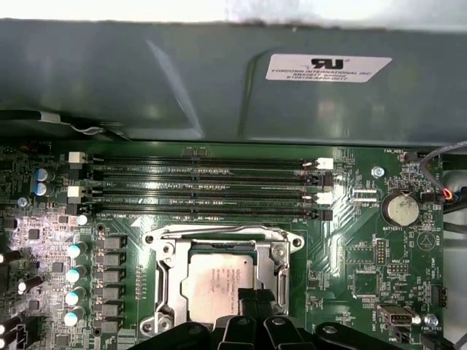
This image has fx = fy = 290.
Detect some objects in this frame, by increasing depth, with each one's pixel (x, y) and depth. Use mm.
- silver screw: [329, 329]; 102 mm
- silver screw: [277, 321]; 111 mm
- black cable: [438, 152]; 161 mm
- green motherboard: [78, 214]; 167 mm
- cylindrical capacitor: [24, 286]; 171 mm
- cylindrical capacitor: [73, 317]; 174 mm
- cylindrical capacitor: [72, 298]; 174 mm
- cylindrical capacitor: [74, 275]; 175 mm
- cylindrical capacitor: [75, 250]; 176 mm
- cylindrical capacitor: [85, 219]; 176 mm
- cylindrical capacitor: [41, 189]; 177 mm
- cylindrical capacitor: [41, 174]; 177 mm
- silver screw: [430, 319]; 182 mm
- silver screw: [22, 202]; 182 mm
- silver screw: [377, 172]; 186 mm

